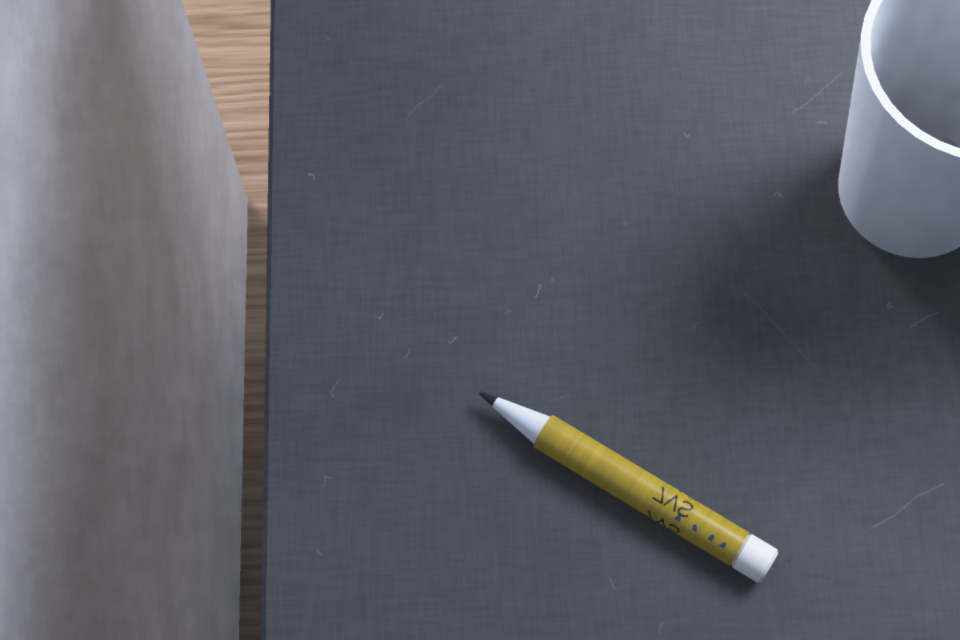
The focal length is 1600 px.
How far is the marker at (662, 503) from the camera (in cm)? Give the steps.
Physical size ≈ 12.0 cm
Opposite edges: (479, 393), (769, 567)
Size in pixels = √((769 − 479)² + (567 − 393)²) = 338 px
Distance = focal length × physical size ÷ size in pixels = 1600 × 12.0 ÷ 338 = 56.8 cm
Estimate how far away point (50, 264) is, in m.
0.832
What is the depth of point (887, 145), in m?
0.534
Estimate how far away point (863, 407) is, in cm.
58.6
